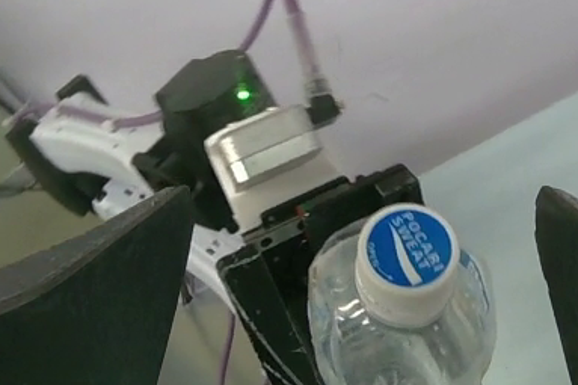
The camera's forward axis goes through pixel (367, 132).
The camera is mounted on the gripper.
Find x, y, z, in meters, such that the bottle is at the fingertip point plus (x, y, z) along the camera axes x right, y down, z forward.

(0.011, 0.032, 0.024)

